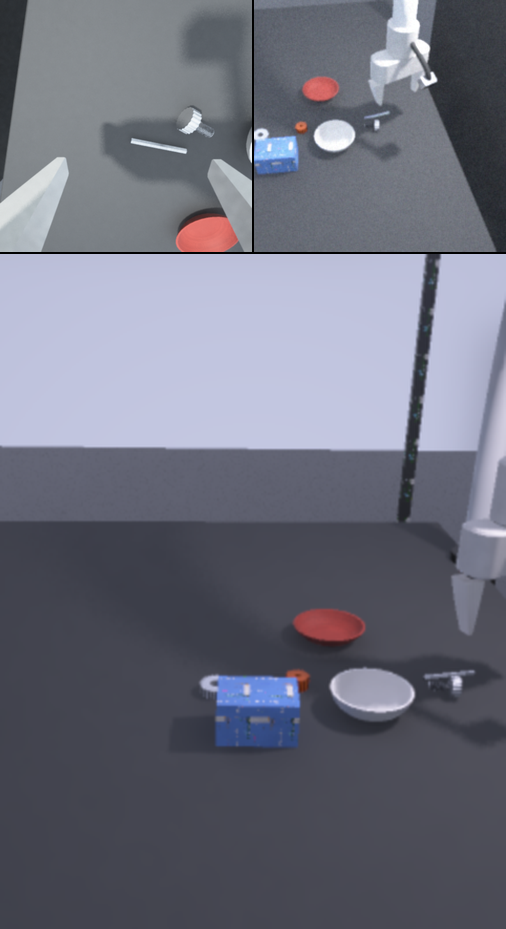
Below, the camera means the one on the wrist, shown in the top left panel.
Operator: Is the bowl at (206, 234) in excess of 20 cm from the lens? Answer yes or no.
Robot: Yes
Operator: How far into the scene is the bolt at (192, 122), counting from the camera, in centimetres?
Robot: About 18.5 cm.
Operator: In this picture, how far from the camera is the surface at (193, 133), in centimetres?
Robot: I'd say 22.4 cm.
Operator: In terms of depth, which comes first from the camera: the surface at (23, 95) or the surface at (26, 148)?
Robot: Closer: the surface at (23, 95)
